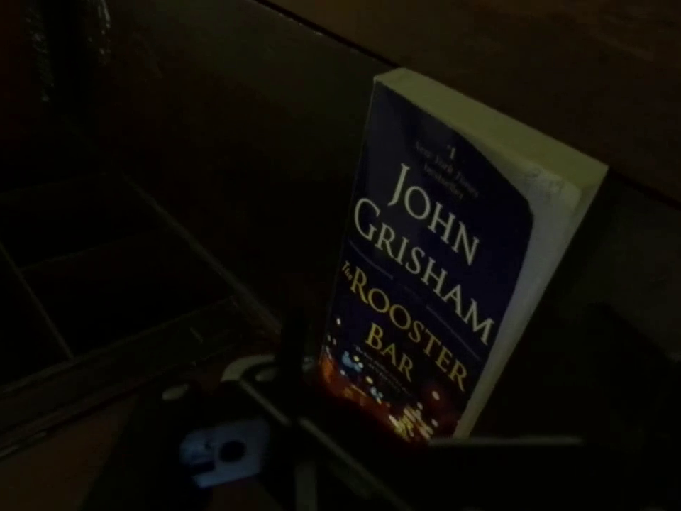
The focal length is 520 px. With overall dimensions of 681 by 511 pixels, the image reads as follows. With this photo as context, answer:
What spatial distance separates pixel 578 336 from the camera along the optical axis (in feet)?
0.747

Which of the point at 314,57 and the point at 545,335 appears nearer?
the point at 545,335

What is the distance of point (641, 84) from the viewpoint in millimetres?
178

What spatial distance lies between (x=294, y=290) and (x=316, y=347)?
0.046 m

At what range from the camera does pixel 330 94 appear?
0.295 m

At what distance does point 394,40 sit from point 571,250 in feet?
0.422

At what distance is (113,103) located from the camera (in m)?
0.539

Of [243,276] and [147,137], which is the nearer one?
[243,276]

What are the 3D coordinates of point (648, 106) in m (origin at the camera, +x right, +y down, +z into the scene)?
(0.107, -0.052, 0.178)

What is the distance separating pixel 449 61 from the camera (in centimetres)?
23.2

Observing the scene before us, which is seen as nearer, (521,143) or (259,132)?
(521,143)

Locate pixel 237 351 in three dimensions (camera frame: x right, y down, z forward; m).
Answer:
(-0.081, 0.077, 0.415)

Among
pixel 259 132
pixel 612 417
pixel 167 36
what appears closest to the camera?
pixel 612 417

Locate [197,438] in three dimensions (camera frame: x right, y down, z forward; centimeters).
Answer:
(-2.9, 3.7, 10.5)

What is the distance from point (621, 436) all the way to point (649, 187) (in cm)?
11.4

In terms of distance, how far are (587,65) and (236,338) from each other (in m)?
0.325

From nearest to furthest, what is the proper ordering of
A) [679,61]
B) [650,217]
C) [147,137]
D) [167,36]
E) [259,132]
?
[679,61] → [650,217] → [259,132] → [167,36] → [147,137]

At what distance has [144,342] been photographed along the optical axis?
407 millimetres

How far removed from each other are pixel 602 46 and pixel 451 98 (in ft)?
0.202

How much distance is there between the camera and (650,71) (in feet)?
0.574

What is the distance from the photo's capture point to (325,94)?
298 mm

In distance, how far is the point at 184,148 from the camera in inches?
17.88
